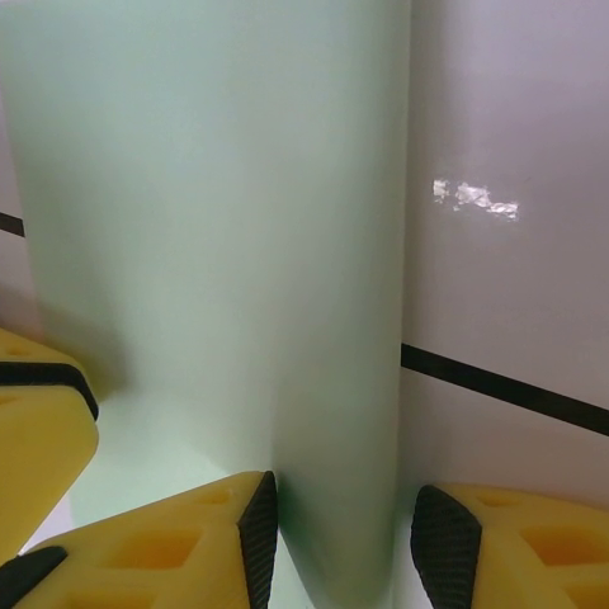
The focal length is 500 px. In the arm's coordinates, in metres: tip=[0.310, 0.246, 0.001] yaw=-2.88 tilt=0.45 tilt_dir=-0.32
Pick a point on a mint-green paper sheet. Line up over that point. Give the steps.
Mint-green paper sheet: pixel (209, 146)
Going straight down, the gripper lands at: (359, 494)
Error right in the image ≈ -0.023 m
Error up in the image ≈ 0.062 m
Image right, in the arm's axes = (cos(yaw), sin(yaw)) = (cos(-2.88), sin(-2.88)) = (-0.966, -0.259)
Image up, in the arm's axes = (-sin(yaw), cos(yaw)) = (0.259, -0.966)
Move = error right × image right + error up × image up = -0.023 × (-0.966, -0.259) + 0.062 × (0.259, -0.966) = (0.038, -0.054) m
New position = tip + move = (0.310, 0.246) + (0.038, -0.054) = (0.348, 0.192) m
Distance to move = √(0.038² + (-0.054)²) = 0.066 m
Already lined up (within 0.02 m)? 0.066 ≥ 0.02, so no
